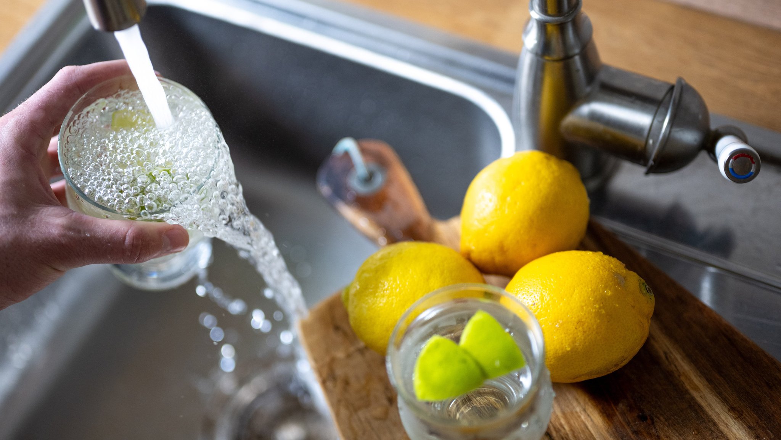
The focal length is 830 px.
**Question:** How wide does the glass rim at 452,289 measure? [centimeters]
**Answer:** 7.5 cm

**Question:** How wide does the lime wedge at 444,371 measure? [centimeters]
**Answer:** 3.2 cm

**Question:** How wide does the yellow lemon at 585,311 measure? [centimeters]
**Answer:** 5.9 cm

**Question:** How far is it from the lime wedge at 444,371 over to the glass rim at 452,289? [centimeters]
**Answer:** 4.5 cm

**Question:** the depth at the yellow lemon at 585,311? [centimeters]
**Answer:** 42.1 cm

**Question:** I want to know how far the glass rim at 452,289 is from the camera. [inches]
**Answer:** 16.4 in

